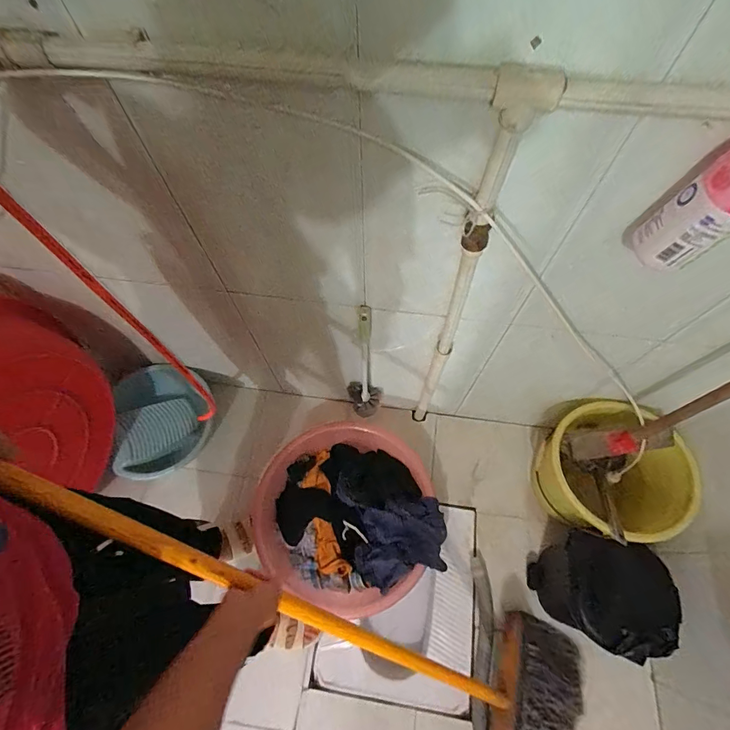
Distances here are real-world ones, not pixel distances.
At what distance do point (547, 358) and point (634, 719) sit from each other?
968mm

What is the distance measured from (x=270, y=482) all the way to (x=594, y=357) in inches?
38.33

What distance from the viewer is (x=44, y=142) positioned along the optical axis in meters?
0.576

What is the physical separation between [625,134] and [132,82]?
1.893 ft

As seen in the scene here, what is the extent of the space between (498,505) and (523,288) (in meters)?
0.812

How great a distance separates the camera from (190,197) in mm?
677

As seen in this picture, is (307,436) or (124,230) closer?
(124,230)

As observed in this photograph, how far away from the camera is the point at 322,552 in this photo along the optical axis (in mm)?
1124

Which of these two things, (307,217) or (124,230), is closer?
(307,217)

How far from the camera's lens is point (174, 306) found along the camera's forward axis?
3.287 feet

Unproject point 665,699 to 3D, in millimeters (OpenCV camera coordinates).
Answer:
(750, 834, 968)

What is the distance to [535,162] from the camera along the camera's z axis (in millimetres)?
477

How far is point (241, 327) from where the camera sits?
1054mm

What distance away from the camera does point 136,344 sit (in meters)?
1.258

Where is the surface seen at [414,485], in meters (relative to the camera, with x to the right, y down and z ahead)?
(0.146, 0.357, 1.147)

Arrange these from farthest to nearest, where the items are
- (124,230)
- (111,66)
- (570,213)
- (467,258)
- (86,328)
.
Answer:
(86,328), (124,230), (467,258), (570,213), (111,66)

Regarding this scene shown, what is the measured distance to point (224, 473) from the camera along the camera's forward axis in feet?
4.276

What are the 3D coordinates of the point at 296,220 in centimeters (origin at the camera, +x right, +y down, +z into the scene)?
(-12.3, -25.9, 69.5)

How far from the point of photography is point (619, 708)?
1024mm

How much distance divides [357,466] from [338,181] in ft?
2.884

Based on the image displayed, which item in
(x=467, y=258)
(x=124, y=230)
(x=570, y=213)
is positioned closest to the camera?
(x=570, y=213)

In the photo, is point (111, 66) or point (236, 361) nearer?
point (111, 66)

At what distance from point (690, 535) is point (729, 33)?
3.477 feet
